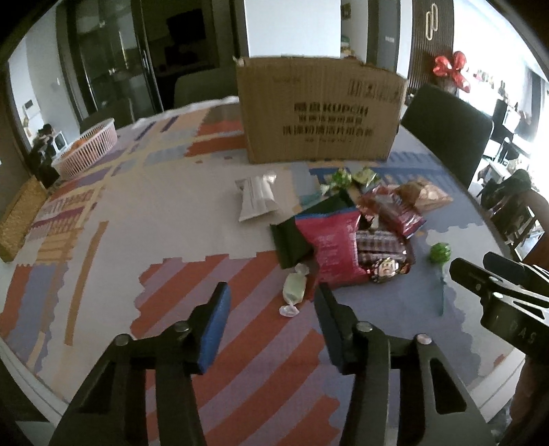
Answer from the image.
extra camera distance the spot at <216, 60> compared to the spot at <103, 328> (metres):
0.989
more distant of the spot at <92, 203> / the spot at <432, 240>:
spot at <92, 203>
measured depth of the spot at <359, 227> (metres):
0.207
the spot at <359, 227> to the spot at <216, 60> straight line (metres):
1.666
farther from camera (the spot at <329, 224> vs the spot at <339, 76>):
spot at <339, 76>
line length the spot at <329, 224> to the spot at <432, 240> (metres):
0.150
